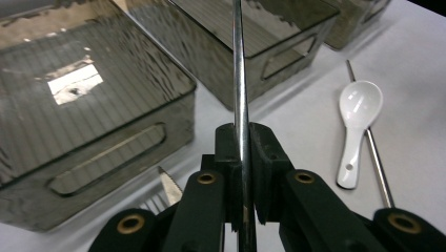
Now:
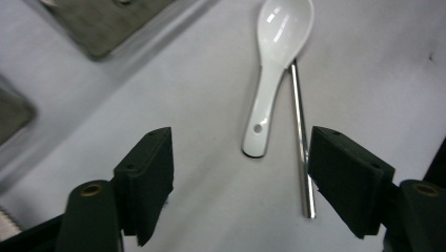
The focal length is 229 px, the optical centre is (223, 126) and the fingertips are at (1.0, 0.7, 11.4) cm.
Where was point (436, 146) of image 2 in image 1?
out of view
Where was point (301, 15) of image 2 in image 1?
[373, 96]
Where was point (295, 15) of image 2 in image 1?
[368, 96]
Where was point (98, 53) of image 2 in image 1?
[232, 106]
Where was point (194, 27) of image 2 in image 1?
[294, 99]
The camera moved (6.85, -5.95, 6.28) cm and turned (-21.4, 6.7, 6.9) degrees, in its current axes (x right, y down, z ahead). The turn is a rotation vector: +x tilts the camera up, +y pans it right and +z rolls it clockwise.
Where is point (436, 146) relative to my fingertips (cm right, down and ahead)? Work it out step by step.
Same point in image 1: out of view, so can't triangulate
Depth by eye ≈ 18.9 cm
Right of the camera ≈ 17.8 cm
Down from the camera ≈ 1.7 cm
From the fingertips = (right, down, depth) - fingertips = (17.8, 1.7, 18.9) - (1.0, 0.7, 11.4) = (16.8, 1.0, 7.5) cm
Is that point where the fingertips would close? no
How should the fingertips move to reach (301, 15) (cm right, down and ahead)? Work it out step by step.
Same point in image 1: (373, 96)
Lens distortion: small
Without the rotation = (373, 96) rotated by (21.4, -6.7, -6.9) degrees = (345, -13)
Disparity in x = 345 - 301 = 44 px
Pixels from centre = 345 - 223 = 122 px
Depth = (focal length · move right - pixels from centre · move ahead) / disparity = (229 · 6.85 - 122 · 6.28) / 44 = (1568.65 - 766.16) / 44 = 802.49 / 44 = 18.2 cm
Right of the camera = (x - centre x) · depth / focal length = (301 - 223) · 18.2 / 229 = 6.2 cm
Down from the camera = (y - centre y) · depth / focal length = (15 - 126) · 18.2 / 229 = -8.8 cm
From the fingertips = (right, down, depth) - fingertips = (6.2, -8.8, 18.2) - (1.0, 0.7, 11.4) = (5.2, -9.5, 6.8) cm
Is that point where the fingertips would close? no
